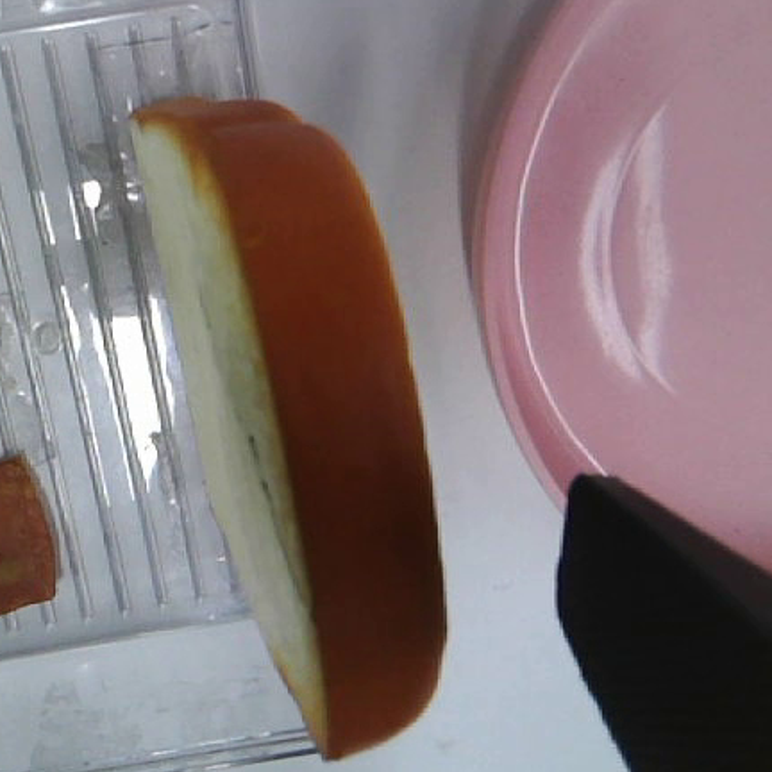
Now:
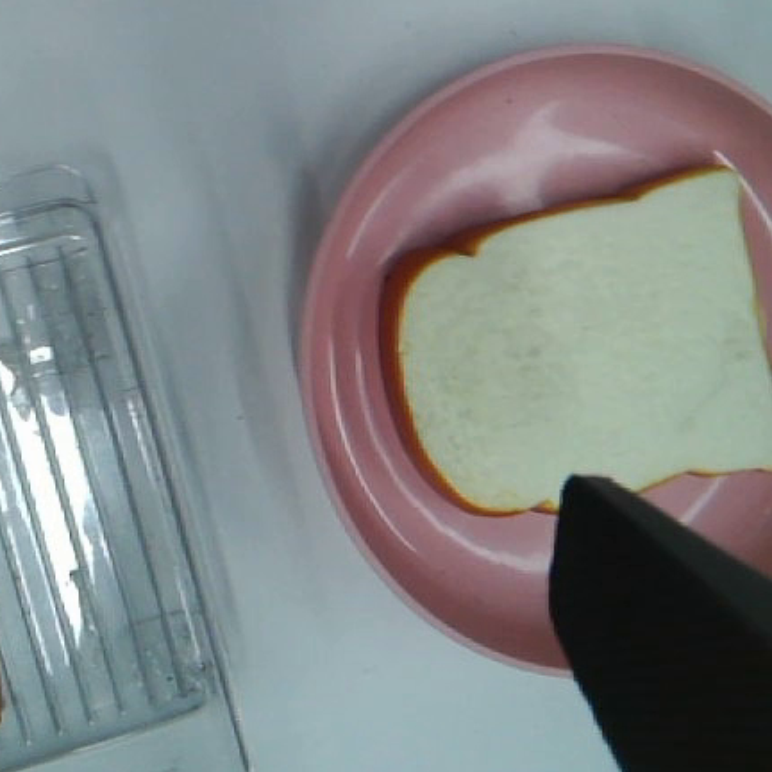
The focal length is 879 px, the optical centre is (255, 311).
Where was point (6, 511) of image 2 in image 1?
[80, 353]
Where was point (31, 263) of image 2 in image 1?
[135, 39]
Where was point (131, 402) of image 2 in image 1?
hidden
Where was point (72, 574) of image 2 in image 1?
[153, 437]
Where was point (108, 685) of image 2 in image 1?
[184, 567]
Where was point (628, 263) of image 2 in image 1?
out of view
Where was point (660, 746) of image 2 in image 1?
on the gripper
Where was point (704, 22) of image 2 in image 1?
out of view
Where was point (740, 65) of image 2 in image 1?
out of view
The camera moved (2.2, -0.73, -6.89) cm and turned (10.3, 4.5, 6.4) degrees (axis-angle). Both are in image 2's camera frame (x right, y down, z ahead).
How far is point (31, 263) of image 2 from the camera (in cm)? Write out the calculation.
Same point in image 1: (135, 39)
Lens distortion: small
Without the rotation = (135, 39) rotated by (-10.3, -4.5, -6.4) degrees = (49, 220)
Parallax in y = 220 - 263 = -43 px
Pixels from centre = 220 - 311 = -91 px
Depth = (focal length * move down - pixels from centre * move ahead) / parallax = (879 * (-0.73) - (-91) * (-6.89)) / (-43) = (-641.67 - 626.99) / (-43) = -1268.66 / (-43) = 29.5 cm
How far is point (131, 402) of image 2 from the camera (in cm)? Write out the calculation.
Same point in image 1: hidden, so can't triangulate
Estimated depth: about 30.4 cm
